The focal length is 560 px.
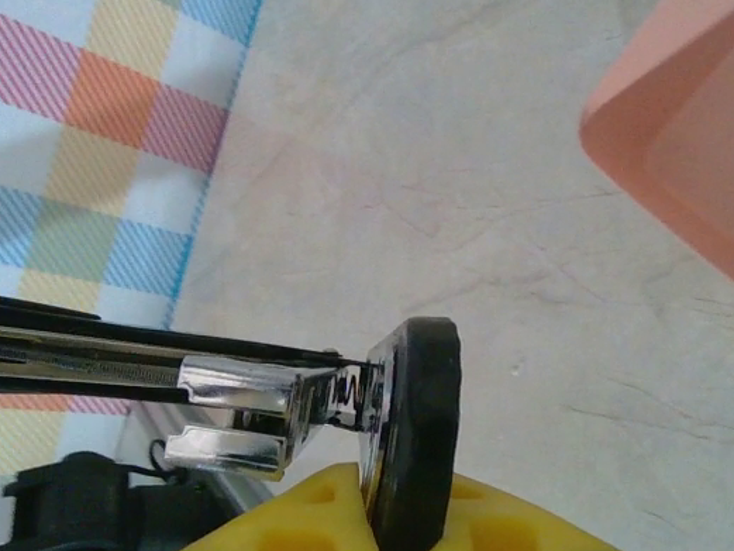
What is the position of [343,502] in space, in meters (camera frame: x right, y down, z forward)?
(-0.003, 0.032, 0.077)

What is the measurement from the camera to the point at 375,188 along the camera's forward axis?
0.401 m

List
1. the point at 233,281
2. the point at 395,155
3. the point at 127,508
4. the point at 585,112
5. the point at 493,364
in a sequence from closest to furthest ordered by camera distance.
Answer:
the point at 585,112 < the point at 493,364 < the point at 395,155 < the point at 127,508 < the point at 233,281

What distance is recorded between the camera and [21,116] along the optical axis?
62.1 cm

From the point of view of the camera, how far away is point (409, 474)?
0.220 ft

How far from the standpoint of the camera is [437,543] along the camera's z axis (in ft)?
0.220

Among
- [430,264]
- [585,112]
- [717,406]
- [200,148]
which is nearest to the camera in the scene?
[717,406]

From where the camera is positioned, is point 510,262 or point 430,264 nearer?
point 510,262

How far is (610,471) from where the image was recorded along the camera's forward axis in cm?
22.2

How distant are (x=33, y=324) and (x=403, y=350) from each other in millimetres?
117

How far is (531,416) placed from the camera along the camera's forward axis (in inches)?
10.11

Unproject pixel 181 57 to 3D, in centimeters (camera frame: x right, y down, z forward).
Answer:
(-23.2, -27.2, 70.0)

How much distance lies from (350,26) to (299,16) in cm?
12.1

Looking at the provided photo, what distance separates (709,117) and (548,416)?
0.468 ft

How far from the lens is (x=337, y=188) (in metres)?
0.443

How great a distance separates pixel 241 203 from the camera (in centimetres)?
59.1

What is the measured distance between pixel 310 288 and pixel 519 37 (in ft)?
0.763

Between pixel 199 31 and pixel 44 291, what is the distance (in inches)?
14.64

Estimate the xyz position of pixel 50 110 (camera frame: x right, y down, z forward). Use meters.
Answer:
(-0.359, -0.186, 0.635)

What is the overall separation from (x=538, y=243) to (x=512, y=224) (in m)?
0.021

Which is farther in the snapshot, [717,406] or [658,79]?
[658,79]

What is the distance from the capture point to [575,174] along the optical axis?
26.8 centimetres

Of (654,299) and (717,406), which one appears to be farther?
(654,299)
